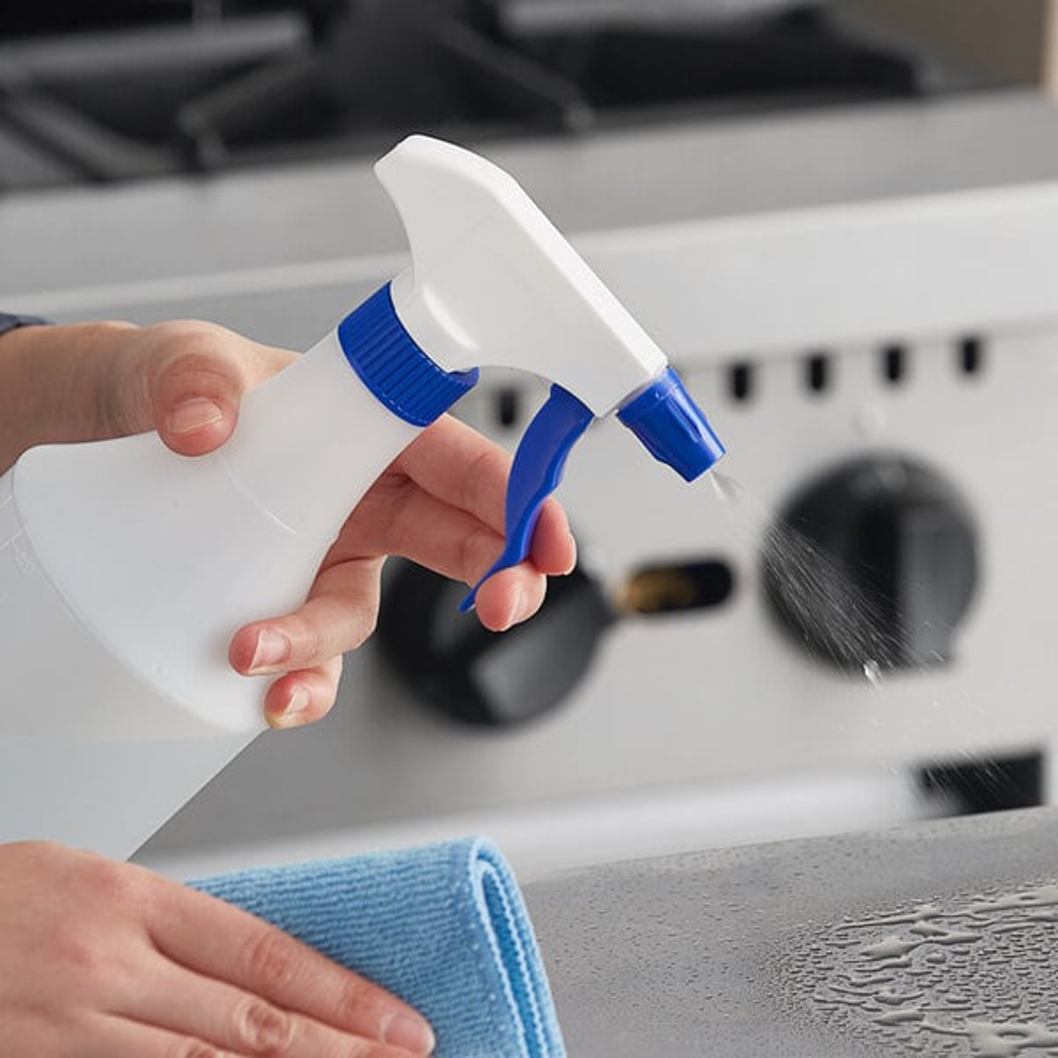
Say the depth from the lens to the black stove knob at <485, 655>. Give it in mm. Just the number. 1169
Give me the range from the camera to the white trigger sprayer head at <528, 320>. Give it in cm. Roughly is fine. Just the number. 79
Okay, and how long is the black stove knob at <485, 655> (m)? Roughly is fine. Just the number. 0.08
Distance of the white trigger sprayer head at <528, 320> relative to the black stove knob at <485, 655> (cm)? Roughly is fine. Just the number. 39
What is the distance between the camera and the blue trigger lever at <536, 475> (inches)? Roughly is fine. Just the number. 32
